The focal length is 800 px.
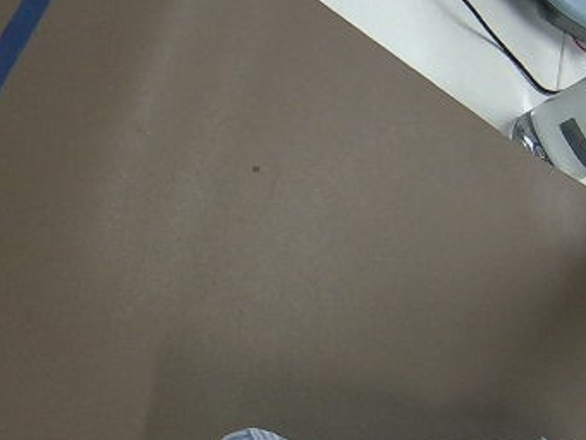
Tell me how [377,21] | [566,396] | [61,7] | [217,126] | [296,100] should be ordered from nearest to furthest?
[61,7], [217,126], [296,100], [566,396], [377,21]

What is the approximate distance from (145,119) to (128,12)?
0.172 ft

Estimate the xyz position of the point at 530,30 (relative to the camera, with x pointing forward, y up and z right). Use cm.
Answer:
(73.0, 16.9, 21.1)

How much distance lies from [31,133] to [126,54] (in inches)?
2.46

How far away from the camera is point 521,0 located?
0.738m

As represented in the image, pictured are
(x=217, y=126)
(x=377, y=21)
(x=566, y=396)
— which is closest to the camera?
(x=217, y=126)

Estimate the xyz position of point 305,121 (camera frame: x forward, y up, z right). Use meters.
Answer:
(0.404, 0.050, 0.006)

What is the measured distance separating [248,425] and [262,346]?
0.115ft

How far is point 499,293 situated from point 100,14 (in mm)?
254

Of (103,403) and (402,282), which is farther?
(402,282)

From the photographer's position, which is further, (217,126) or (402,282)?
(402,282)

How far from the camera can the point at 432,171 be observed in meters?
0.445

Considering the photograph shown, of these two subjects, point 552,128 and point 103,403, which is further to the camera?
point 552,128

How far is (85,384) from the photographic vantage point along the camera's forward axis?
0.978 feet

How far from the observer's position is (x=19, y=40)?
1.082ft

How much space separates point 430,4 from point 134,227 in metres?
0.417

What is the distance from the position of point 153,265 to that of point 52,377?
0.208 feet

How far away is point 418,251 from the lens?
41.9 centimetres

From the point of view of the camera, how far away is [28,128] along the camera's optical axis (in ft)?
1.047

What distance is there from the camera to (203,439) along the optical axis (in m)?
0.318

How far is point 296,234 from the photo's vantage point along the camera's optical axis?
378 millimetres

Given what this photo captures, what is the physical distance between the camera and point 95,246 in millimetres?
319

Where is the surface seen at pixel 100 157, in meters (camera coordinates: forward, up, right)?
(0.333, 0.026, -0.081)
